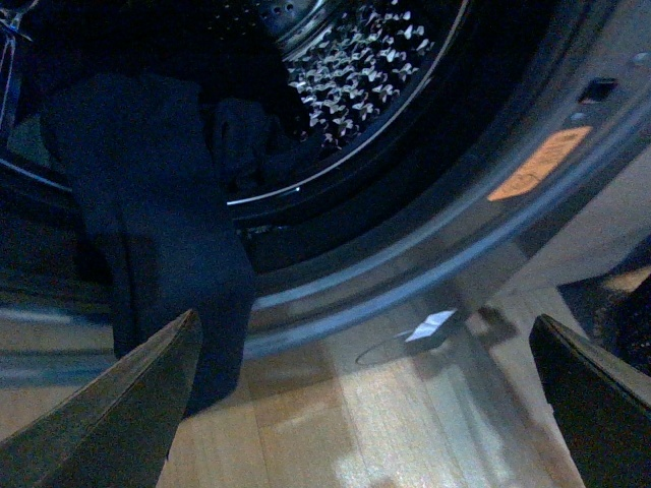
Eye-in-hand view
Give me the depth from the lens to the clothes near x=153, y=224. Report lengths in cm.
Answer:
26.5
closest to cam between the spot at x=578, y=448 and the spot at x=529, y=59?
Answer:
spot at x=578, y=448
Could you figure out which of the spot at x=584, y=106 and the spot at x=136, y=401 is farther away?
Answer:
spot at x=584, y=106
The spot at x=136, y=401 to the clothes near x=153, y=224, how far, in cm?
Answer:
21.4
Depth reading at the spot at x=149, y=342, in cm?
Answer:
8.5
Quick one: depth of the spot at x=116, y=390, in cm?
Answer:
7.1
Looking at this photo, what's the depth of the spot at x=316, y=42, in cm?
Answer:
59.7
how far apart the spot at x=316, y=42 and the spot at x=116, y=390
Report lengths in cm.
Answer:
62.3
